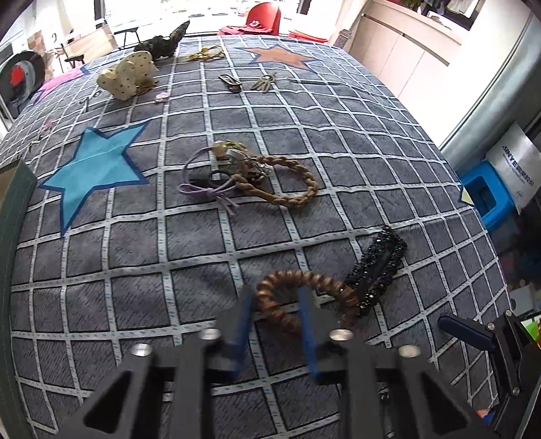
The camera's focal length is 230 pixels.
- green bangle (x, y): No green bangle visible
- black beaded hair clip (x, y): (380, 273)
- the table located at (135, 247) depth: 13 cm
- nearer of the spot at pixel (269, 170) and the spot at pixel (423, 183): The spot at pixel (269, 170)
